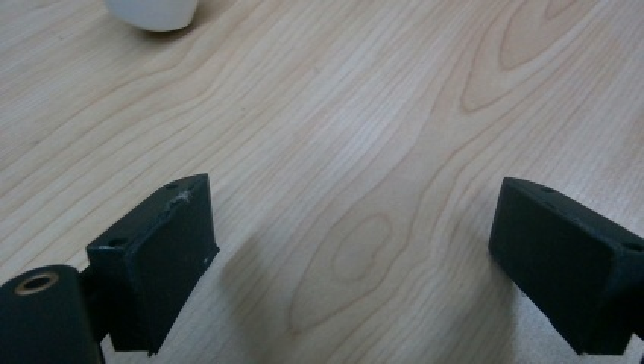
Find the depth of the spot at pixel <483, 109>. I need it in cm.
Depth: 12.6 cm.
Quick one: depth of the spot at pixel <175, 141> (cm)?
The spot at pixel <175, 141> sits about 13.1 cm away.
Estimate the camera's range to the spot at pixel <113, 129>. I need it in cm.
Around 13.8 cm.
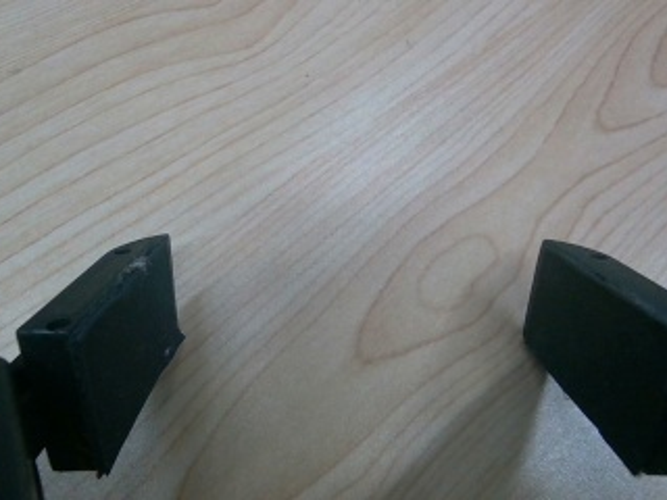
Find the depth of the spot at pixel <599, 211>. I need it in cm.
Depth: 12.2 cm.
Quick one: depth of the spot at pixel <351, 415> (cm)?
The spot at pixel <351, 415> sits about 9.6 cm away.
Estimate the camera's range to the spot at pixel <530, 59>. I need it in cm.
Around 14.6 cm.
